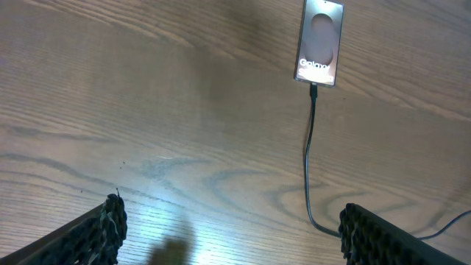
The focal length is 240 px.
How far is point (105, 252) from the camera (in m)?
0.09
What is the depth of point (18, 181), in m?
0.35
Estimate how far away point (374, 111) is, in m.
0.46
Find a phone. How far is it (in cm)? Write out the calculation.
Pixel: (322, 13)
Opposite edges: (299, 39), (339, 44)
Span in pixels = √((339 − 299)² + (44 − 39)²) = 40 px
True span ≈ 7.7 cm
Distance = focal length × true span / span in pixels = 240 × 7.7 / 40 = 46.2 cm
